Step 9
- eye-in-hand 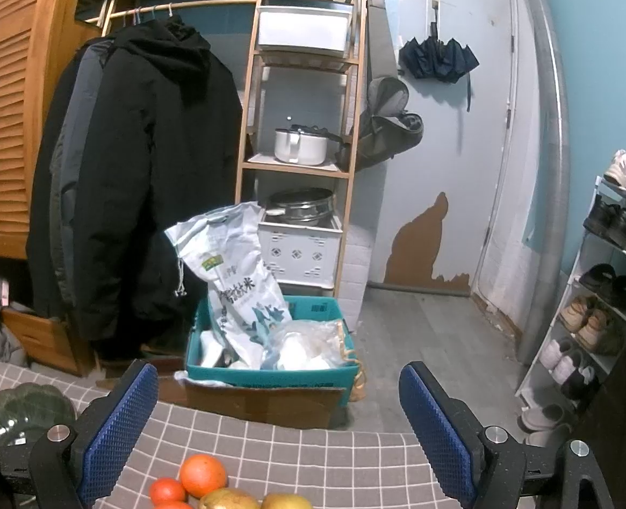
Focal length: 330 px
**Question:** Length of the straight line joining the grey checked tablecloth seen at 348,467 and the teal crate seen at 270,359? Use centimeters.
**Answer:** Best guess: 30.9 cm.

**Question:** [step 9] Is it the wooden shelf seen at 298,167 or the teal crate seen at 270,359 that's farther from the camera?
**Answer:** The wooden shelf is the farther one.

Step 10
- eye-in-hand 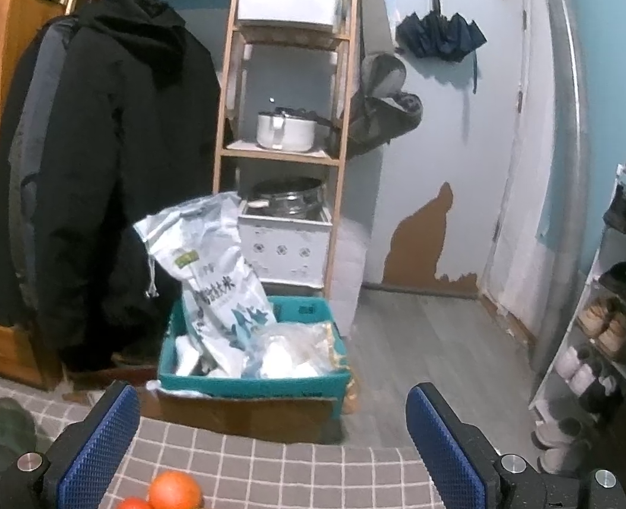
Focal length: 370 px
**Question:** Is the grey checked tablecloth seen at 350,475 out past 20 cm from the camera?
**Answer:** Yes.

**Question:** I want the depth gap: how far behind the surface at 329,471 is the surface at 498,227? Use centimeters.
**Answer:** 134.9 cm farther.

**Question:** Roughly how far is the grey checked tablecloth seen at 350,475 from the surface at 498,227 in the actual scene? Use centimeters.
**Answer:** ~169.8 cm

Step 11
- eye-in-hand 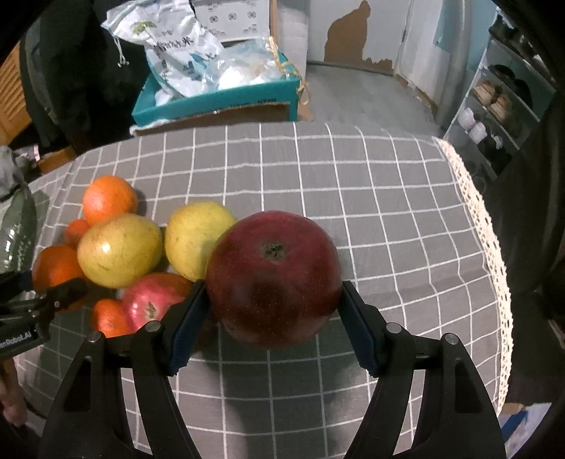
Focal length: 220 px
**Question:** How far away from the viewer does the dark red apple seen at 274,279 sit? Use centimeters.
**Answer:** Depth: 8.2 cm.

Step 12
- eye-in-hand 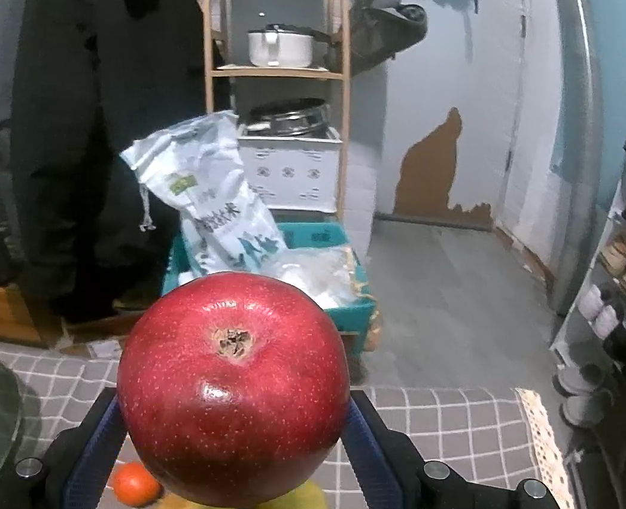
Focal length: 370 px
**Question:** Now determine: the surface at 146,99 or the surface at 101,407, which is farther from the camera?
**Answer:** Probably the surface at 146,99.

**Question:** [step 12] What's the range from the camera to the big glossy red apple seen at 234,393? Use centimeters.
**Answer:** That's 7.7 cm.

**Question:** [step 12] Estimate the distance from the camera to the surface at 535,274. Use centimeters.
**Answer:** 150.7 cm.

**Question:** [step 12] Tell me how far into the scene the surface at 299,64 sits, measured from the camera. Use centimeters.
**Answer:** Depth: 74.8 cm.

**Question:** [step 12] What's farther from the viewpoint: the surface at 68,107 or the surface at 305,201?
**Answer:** The surface at 305,201.

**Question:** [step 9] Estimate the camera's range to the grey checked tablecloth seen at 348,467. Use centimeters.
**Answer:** Around 40.4 cm.

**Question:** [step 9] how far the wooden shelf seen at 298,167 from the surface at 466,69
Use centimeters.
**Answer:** Approximately 108.5 cm.

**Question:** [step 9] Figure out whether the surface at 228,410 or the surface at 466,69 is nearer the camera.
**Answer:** Should be the surface at 228,410.

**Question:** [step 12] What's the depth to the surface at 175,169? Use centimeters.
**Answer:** The camera is 54.6 cm from the surface at 175,169.

